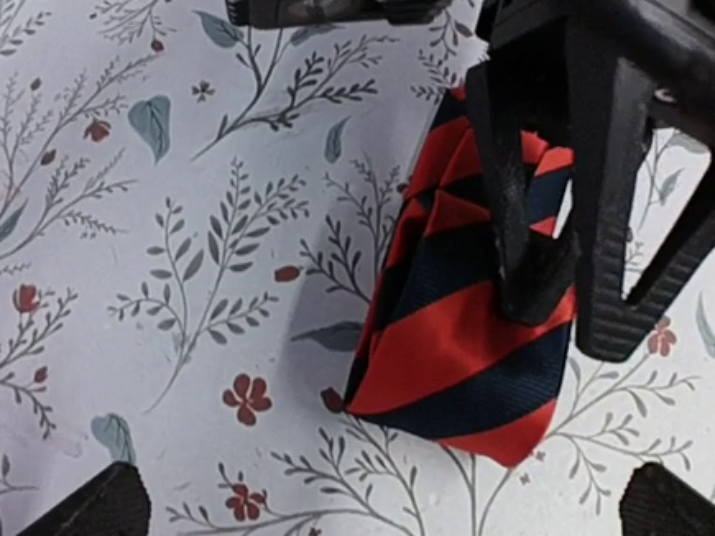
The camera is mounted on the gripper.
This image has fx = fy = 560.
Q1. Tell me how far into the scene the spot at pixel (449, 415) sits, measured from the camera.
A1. 156mm

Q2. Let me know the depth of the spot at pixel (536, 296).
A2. 160mm

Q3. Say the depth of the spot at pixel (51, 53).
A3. 230mm

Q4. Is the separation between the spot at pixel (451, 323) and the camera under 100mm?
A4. No

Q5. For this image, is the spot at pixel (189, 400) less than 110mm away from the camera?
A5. No

